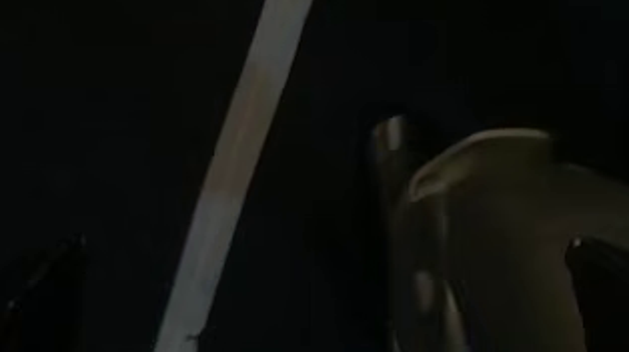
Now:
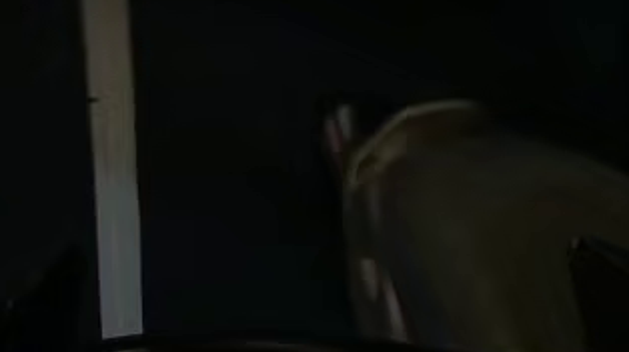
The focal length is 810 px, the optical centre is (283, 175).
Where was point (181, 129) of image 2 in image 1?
[367, 0]
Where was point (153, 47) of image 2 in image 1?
out of view
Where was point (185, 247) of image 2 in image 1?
[330, 119]
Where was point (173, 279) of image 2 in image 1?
[307, 148]
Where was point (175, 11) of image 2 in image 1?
out of view
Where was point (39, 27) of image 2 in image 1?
out of view
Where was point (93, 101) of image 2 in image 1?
out of view
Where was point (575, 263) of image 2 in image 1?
on the gripper
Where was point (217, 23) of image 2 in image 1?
out of view
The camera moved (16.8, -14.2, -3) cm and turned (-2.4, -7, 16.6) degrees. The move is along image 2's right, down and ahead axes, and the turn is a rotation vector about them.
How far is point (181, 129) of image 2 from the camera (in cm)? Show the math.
In image 1: (367, 0)
Lens distortion: small
With the camera's turn undone = (367, 0) rotated by (2.4, 7, -16.6) degrees = (408, -70)
Shift in x = 408 - 181 = 227 px
Pixels from centre = 408 - 283 = 125 px
Depth = (focal length · move right - pixels from centre · move ahead) / shift = (810 · 16.8 - 125 · (-3)) / 227 = (13608 - (-375)) / 227 = 13983 / 227 = 61.6 cm
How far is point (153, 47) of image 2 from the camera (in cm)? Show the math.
In image 1: out of view, so can't triangulate
Depth ≈ 60.4 cm
